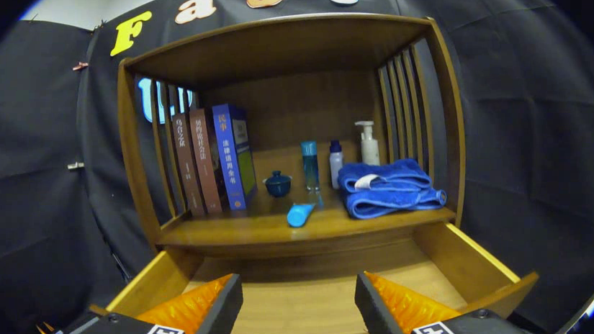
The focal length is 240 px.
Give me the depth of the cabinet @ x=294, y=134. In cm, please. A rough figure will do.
68
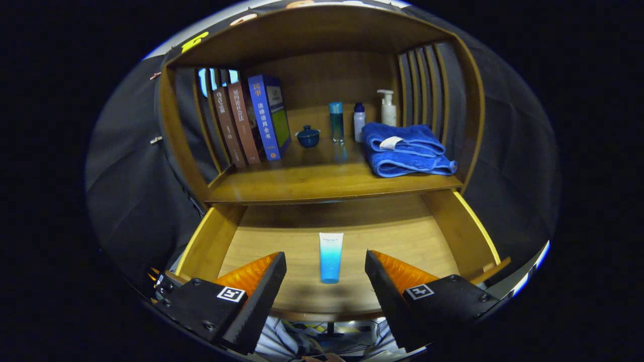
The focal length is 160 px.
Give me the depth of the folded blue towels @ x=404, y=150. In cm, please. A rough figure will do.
27
